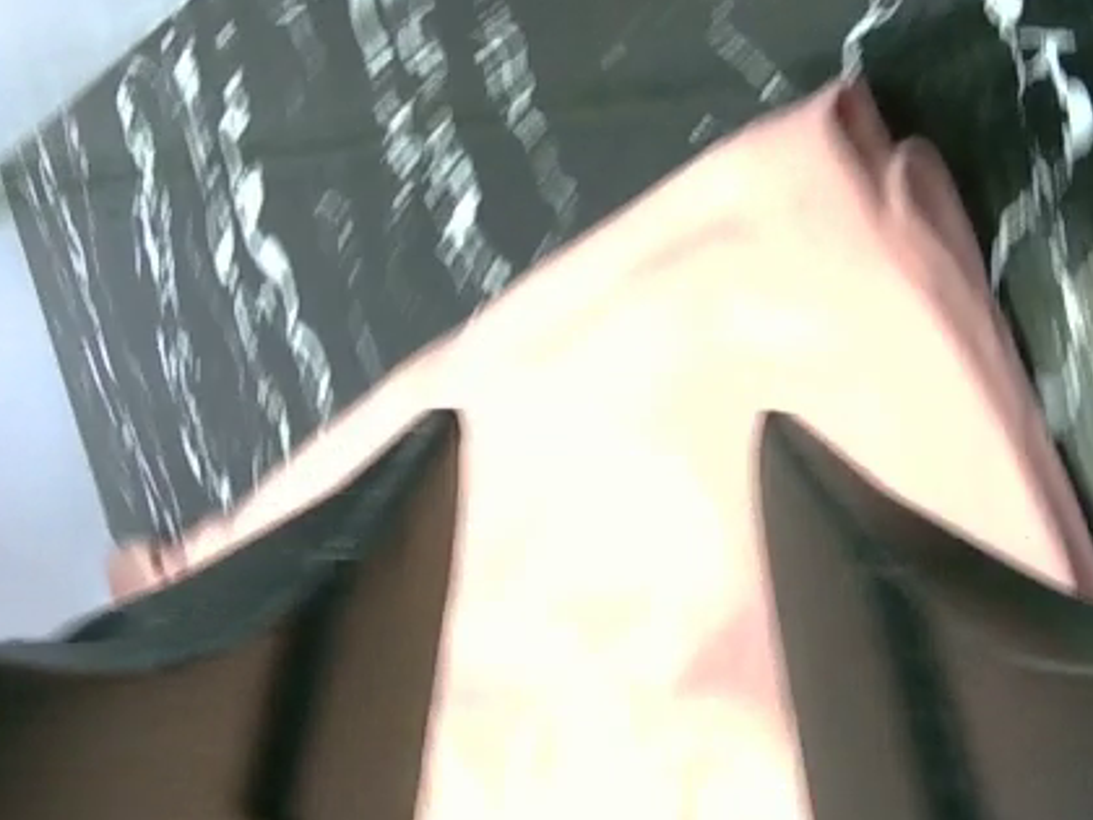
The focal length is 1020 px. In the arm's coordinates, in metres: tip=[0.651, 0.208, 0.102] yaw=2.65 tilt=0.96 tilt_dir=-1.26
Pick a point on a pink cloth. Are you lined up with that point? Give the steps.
Pink cloth: pixel (797, 274)
Spot straight below the gripper: (868, 333)
Offset right in the picture: about -0.017 m
Offset up in the picture: about 0.009 m
Picture right, in the arm's axes = (cos(yaw), sin(yaw)) = (cos(2.65), sin(2.65)) = (-0.882, 0.472)
Picture up, in the arm's axes = (-sin(yaw), cos(yaw)) = (-0.472, -0.882)
Move = offset right * picture right + offset up * picture up = -0.017 * (-0.882, 0.472) + 0.009 * (-0.472, -0.882) = (0.011, -0.016) m
Target = tip + move = (0.651, 0.208) + (0.011, -0.016) = (0.662, 0.192) m
Distance to move = sqrt(0.011^2 + (-0.016)^2) = 0.019 m
Lined up (within 0.02 m)? 0.019 < 0.02, so yes
